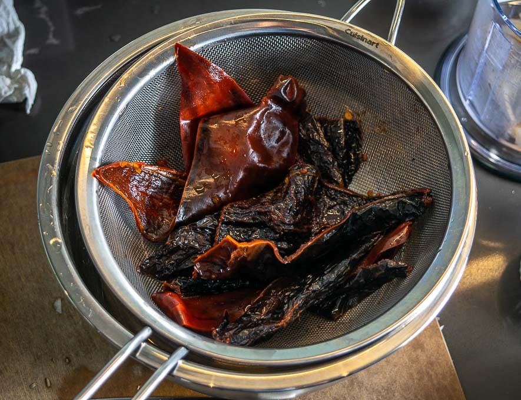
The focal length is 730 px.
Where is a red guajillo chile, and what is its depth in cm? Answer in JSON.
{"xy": [243, 152], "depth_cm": 37.6}
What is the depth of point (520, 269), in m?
0.412
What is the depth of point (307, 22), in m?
0.387
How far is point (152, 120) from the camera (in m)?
0.397
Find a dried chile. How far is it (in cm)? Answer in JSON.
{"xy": [316, 243], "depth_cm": 35.1}
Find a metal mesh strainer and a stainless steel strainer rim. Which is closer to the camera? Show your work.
Metal mesh strainer: pixel (327, 96), depth ≈ 41.5 cm
Stainless steel strainer rim: pixel (329, 347), depth ≈ 32.0 cm
Comparison: 32.0 < 41.5
Closer: stainless steel strainer rim
